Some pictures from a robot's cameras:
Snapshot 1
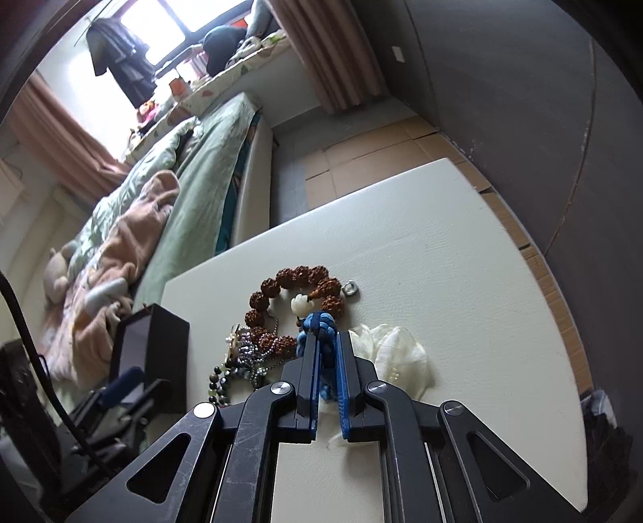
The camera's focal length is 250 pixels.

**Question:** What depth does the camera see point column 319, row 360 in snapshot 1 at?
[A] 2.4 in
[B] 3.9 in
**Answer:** B

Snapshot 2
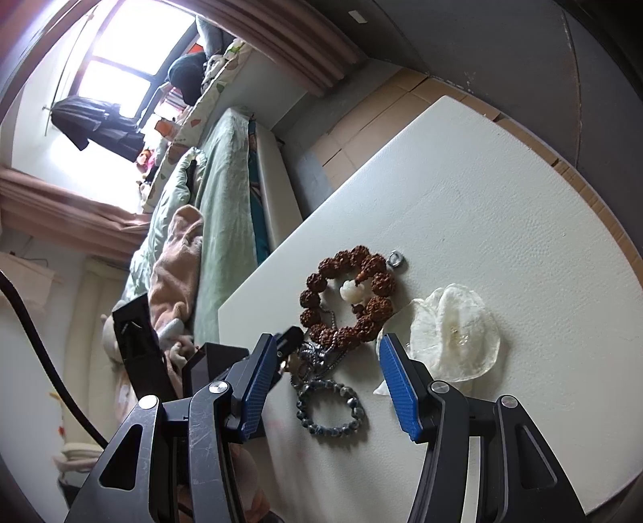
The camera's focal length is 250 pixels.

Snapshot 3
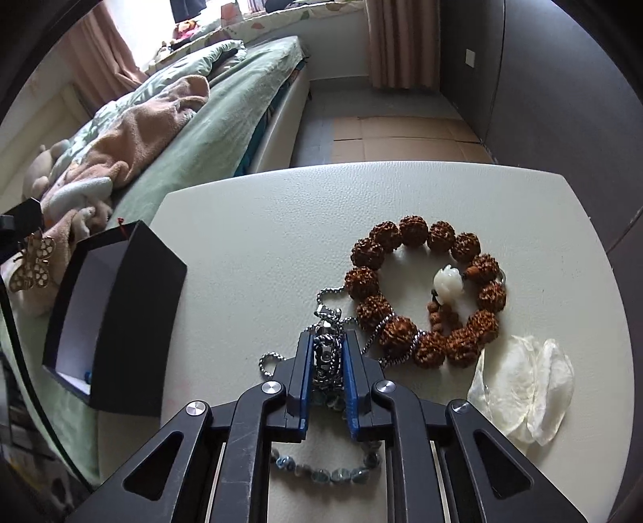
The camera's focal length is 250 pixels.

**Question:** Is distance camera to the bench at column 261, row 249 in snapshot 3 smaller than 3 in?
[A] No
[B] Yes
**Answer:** A

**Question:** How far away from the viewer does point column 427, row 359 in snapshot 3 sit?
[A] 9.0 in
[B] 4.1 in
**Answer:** B

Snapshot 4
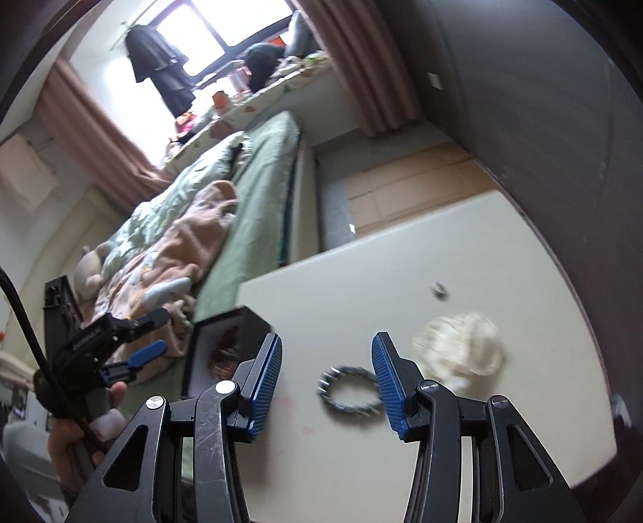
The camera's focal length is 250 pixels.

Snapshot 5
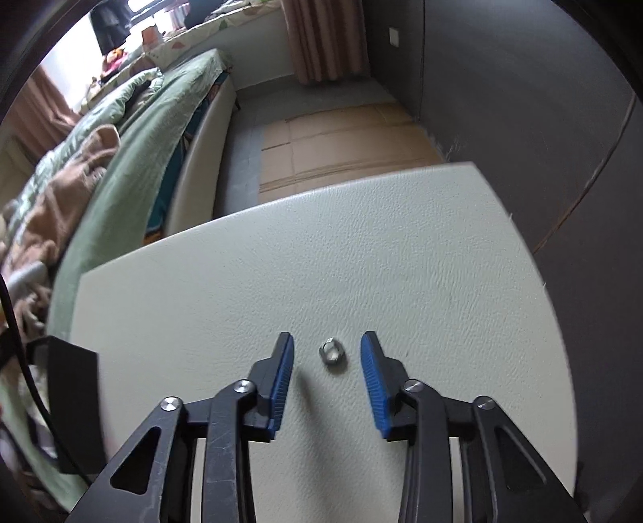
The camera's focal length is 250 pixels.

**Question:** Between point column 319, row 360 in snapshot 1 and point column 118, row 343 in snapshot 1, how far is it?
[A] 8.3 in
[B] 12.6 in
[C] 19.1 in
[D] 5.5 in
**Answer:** B

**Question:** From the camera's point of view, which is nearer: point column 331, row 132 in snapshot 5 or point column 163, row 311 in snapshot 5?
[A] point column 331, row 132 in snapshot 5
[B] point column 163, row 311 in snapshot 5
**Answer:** B

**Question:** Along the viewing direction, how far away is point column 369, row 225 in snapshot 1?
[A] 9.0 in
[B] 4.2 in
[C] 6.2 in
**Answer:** A

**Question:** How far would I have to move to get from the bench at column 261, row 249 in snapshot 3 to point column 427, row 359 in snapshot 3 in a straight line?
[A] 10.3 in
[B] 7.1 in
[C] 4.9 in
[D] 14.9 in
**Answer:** C

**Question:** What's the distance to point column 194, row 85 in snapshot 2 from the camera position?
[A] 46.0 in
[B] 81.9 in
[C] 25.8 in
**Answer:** A

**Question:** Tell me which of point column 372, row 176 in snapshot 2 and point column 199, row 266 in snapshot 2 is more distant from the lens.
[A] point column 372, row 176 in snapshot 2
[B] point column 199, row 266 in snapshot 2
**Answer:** B

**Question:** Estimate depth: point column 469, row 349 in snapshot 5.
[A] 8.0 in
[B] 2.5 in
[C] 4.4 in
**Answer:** C

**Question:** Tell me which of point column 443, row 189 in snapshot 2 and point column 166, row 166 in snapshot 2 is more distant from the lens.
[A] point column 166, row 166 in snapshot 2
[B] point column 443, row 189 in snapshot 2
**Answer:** A

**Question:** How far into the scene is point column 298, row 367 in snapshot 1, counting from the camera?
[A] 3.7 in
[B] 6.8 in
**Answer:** A

